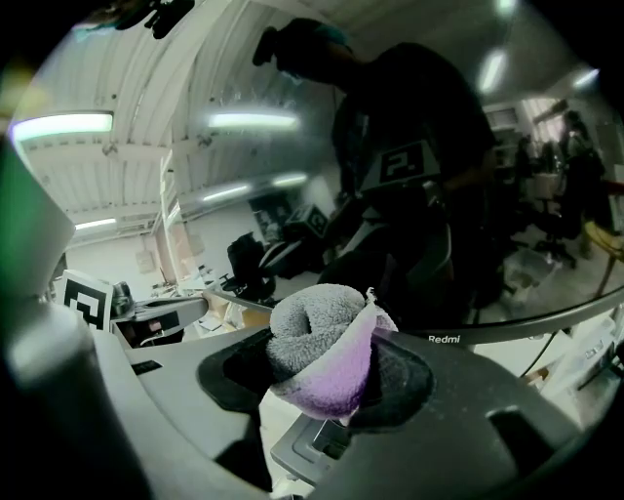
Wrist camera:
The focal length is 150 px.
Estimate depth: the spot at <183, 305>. 0.170 meters
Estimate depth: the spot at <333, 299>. 0.084 meters
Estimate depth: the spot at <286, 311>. 0.086 meters
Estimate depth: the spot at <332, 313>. 0.079 meters
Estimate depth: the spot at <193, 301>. 0.177 meters
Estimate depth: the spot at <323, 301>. 0.085 meters
